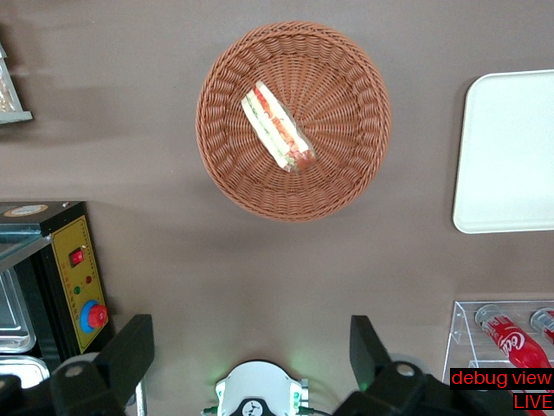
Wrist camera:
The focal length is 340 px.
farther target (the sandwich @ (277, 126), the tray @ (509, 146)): tray
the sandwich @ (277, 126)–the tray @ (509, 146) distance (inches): 15.6
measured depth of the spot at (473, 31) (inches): 19.7
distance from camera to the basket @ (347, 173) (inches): 21.8
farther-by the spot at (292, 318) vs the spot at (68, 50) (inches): 5.9
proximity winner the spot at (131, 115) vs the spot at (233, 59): spot at (233, 59)
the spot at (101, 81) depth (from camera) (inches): 21.5
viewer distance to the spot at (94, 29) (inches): 20.5
